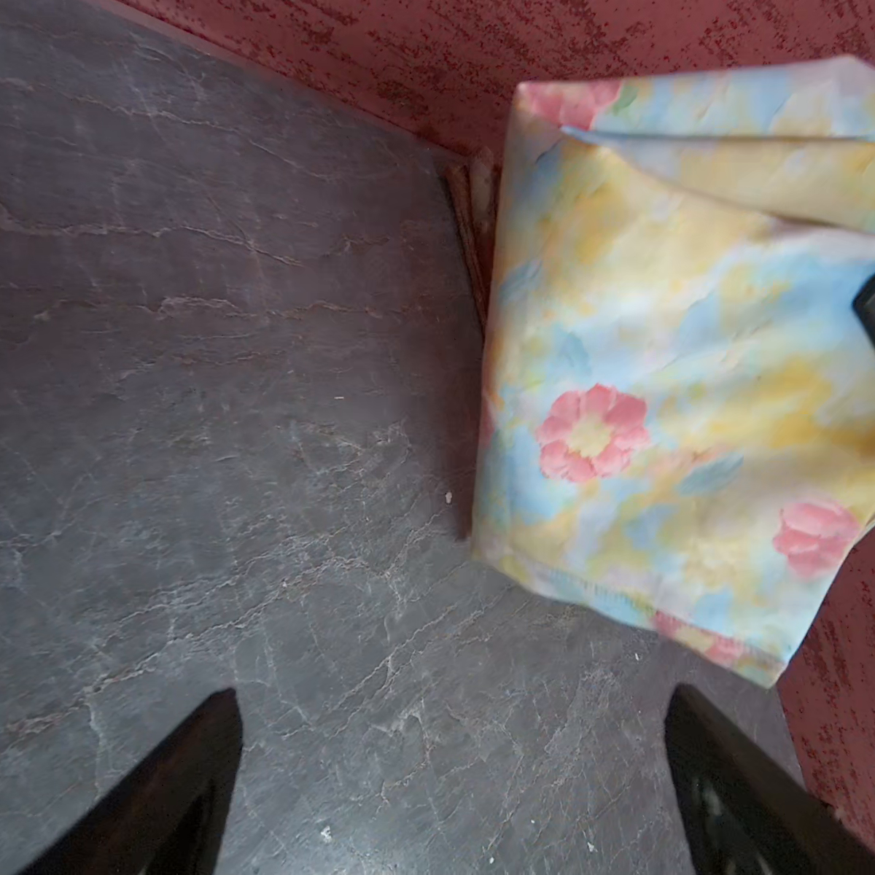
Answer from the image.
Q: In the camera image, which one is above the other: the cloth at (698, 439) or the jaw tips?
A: In the camera image, the cloth at (698, 439) is above the jaw tips.
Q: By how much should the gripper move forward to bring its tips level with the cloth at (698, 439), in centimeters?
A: The cloth at (698, 439): 12.9 cm.
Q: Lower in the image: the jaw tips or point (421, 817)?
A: Point (421, 817) is lower in the image.
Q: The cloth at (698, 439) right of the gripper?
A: yes
